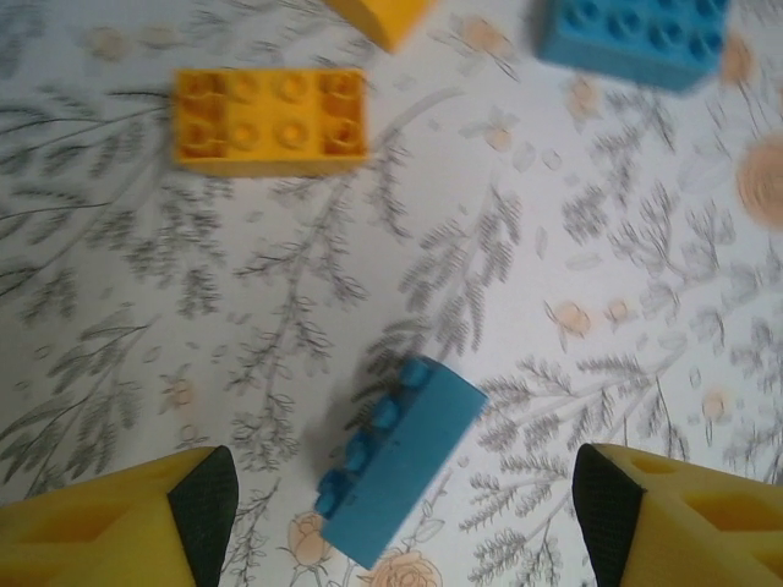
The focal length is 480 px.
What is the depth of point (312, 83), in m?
0.160
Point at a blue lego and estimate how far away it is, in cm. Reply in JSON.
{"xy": [398, 472], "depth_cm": 14.4}
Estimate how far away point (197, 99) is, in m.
0.155
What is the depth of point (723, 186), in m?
0.193
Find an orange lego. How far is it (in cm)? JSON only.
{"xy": [268, 120], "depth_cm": 15.8}
